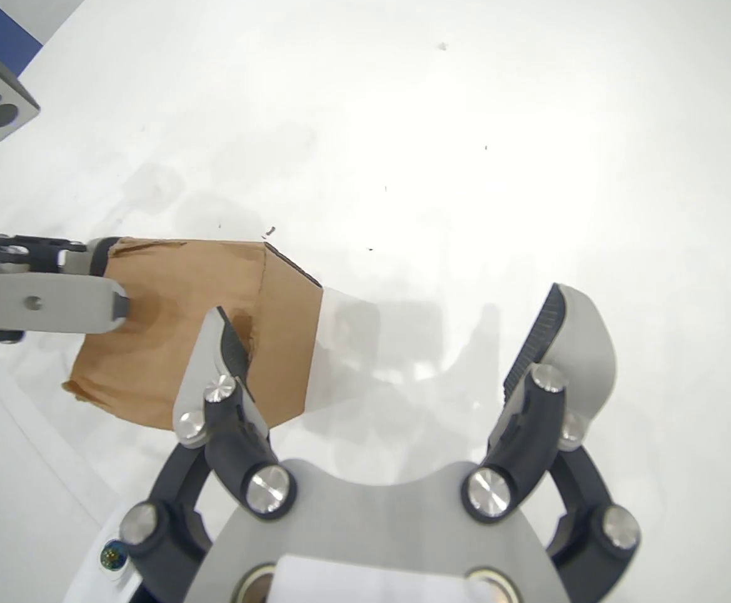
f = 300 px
* **nearer to lens (point (190, 250) / point (421, 428)):** point (190, 250)
* **deeper of point (569, 64) and point (350, 600):** point (569, 64)
* **farther of point (489, 81) and point (566, 533):** point (489, 81)
* **point (70, 502) depth from viewpoint:** 197 mm
* **estimated 3D distance, point (421, 428) to point (190, 250):** 149 mm
* **measured distance point (569, 64) to point (489, 81):** 63 mm
* **Euclidean point (566, 533)–point (350, 600):** 61 mm
